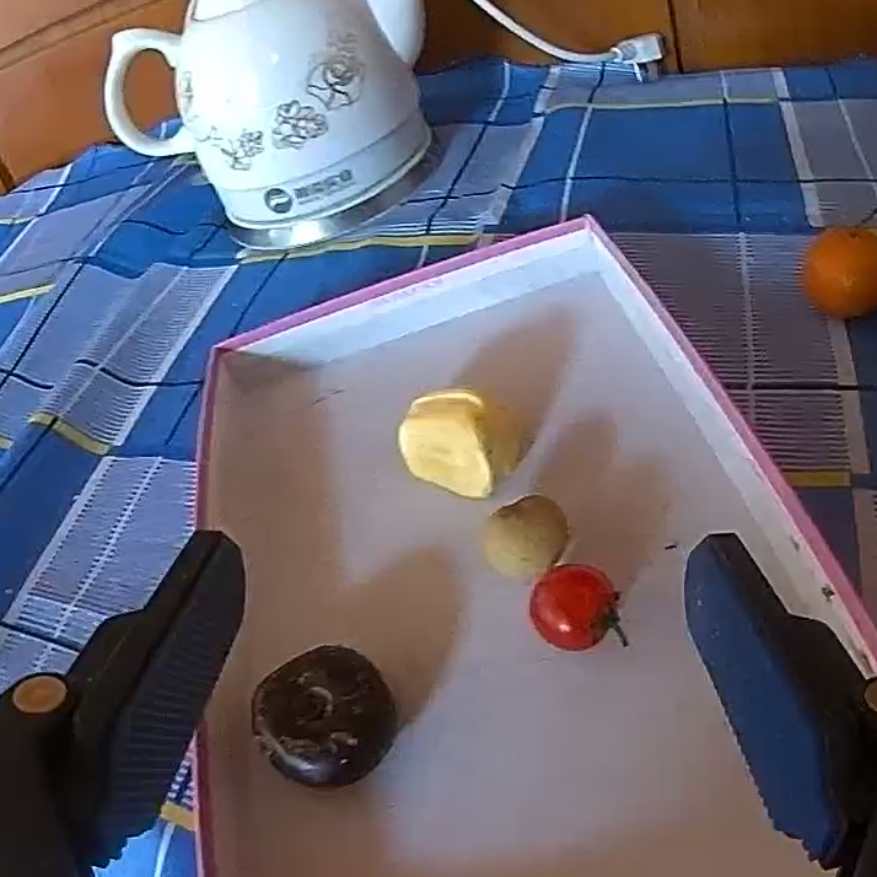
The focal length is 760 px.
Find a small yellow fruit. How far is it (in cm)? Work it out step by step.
Location: (526, 533)
Opposite edges: (487, 559), (566, 519)
Span in pixels = sqrt((566 - 487)**2 + (559 - 519)**2) = 89 px
True span ~ 2.8 cm
Depth = focal length * true span / span in pixels = 760 * 2.8 / 89 = 23.9 cm
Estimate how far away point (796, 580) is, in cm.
20.9
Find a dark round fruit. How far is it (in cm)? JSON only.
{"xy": [321, 710], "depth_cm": 19.5}
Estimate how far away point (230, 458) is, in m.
0.31
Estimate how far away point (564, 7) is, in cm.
53.9
